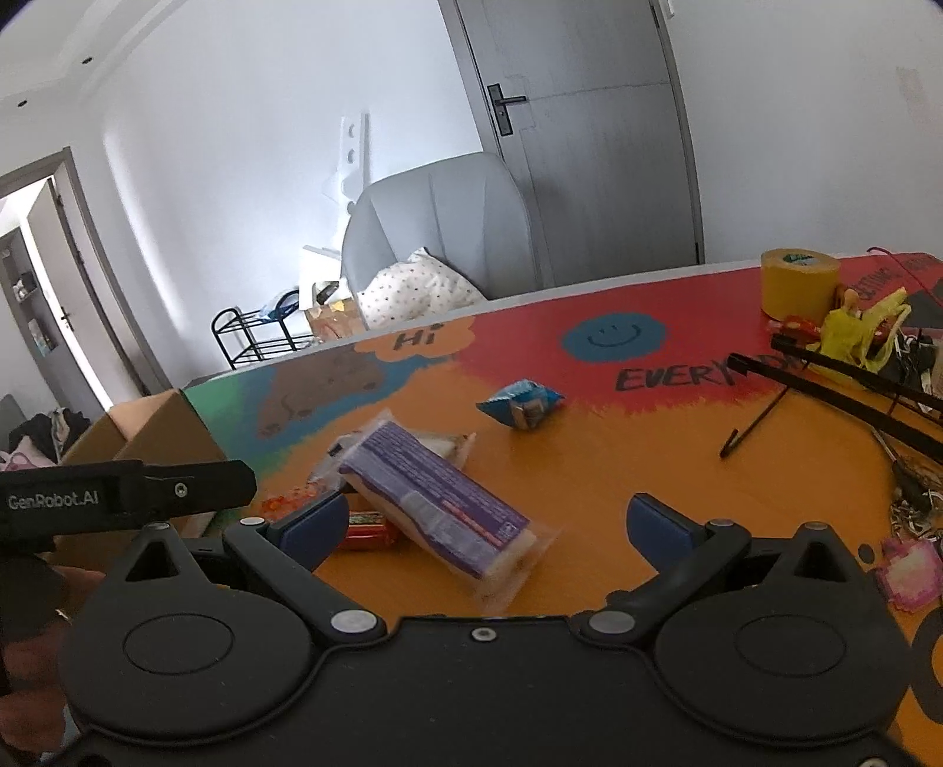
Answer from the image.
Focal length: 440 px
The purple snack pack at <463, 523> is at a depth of 21 centimetres.
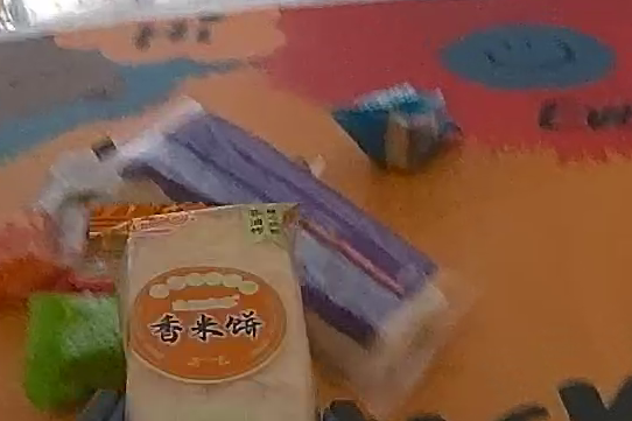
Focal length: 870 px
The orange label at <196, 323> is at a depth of 13 centimetres.
